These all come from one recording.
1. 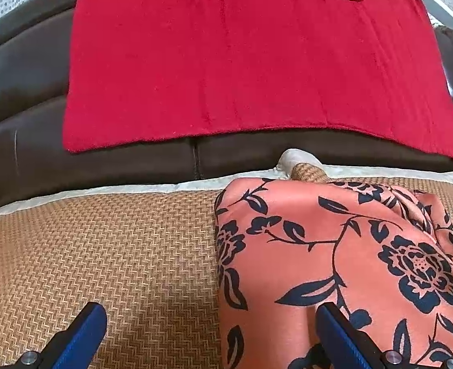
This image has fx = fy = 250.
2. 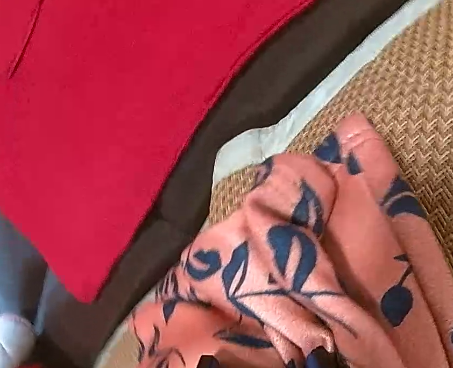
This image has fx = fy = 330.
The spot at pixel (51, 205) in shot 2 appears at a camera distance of 0.47 m.
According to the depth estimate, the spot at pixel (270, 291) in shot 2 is 0.11 m from the camera.
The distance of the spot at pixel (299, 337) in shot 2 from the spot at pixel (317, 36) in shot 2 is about 0.26 m.
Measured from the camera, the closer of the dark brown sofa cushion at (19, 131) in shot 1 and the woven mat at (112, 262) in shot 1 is the woven mat.
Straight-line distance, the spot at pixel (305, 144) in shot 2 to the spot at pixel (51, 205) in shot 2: 0.40 m.
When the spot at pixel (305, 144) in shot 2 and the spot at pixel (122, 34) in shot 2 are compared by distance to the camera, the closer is the spot at pixel (305, 144) in shot 2.
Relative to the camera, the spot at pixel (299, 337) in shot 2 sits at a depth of 0.10 m.
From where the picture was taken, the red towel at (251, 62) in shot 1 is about 0.39 m away.
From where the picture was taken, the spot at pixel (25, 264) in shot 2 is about 0.59 m away.
